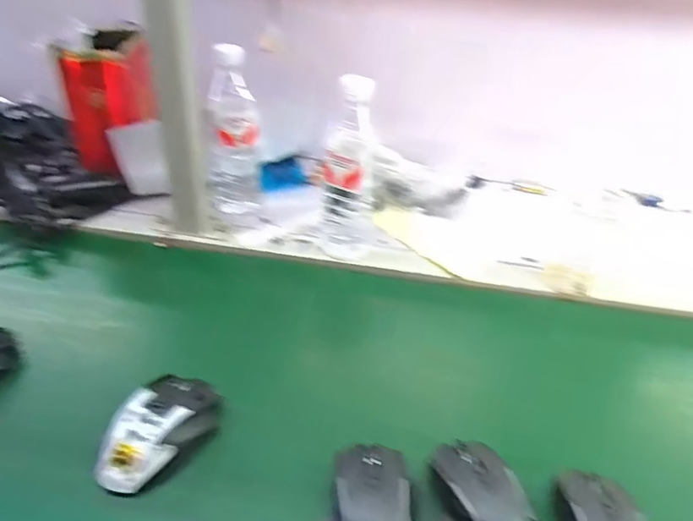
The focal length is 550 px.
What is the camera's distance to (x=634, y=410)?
0.80 m

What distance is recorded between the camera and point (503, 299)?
0.83 m

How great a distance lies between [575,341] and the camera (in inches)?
32.67

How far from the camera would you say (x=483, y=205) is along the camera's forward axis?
837mm

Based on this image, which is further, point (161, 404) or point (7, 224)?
point (7, 224)

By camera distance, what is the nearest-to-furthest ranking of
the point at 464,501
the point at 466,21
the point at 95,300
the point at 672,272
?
the point at 464,501 → the point at 95,300 → the point at 672,272 → the point at 466,21

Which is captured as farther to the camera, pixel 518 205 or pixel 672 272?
pixel 518 205

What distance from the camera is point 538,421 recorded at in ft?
2.69

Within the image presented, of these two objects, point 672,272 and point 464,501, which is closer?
point 464,501

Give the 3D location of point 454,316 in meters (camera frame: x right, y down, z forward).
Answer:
(0.160, 0.083, 0.815)

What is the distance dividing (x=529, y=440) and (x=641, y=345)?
0.709ft

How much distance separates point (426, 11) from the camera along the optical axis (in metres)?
0.82

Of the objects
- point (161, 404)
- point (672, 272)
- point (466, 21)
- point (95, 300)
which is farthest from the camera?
point (466, 21)

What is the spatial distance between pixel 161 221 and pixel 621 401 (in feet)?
2.31

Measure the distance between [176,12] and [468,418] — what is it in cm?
64.8

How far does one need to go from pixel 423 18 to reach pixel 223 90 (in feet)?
1.07

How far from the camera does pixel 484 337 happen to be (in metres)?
0.82

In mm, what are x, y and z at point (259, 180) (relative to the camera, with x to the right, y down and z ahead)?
(-125, -114, 787)

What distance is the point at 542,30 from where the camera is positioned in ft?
2.82

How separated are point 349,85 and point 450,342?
40.7cm

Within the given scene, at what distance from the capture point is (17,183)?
28.14 inches

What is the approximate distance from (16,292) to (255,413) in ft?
1.32

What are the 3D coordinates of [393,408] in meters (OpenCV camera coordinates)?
(0.066, 0.207, 0.767)
